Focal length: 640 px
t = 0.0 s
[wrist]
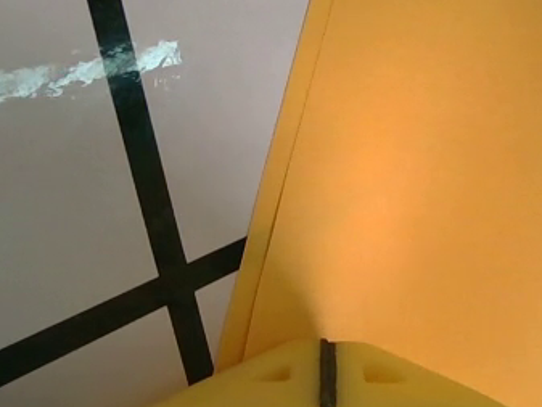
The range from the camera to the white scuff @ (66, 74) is 2.8 in.
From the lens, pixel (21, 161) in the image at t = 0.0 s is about 2.7 in away.
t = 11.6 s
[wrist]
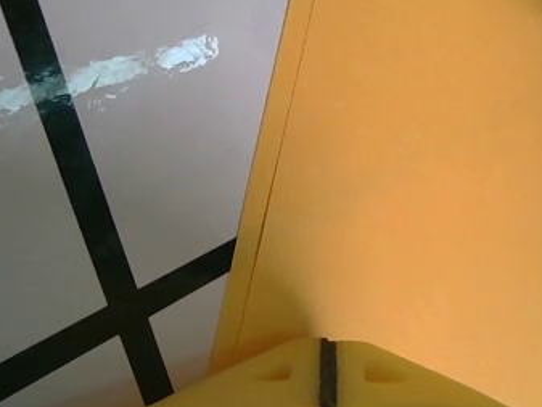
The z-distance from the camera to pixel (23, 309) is 2.9 in.
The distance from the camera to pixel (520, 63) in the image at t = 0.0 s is 4.2 in.
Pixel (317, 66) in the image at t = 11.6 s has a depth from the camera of 3.6 in.
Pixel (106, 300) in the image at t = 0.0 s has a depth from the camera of 3.1 in.
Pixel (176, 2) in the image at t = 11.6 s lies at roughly 3.1 in from the camera.
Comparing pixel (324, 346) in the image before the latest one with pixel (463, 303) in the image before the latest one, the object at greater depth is pixel (463, 303) in the image before the latest one.
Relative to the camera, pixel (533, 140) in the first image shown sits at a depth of 4.4 in.
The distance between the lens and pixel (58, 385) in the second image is 3.0 in.
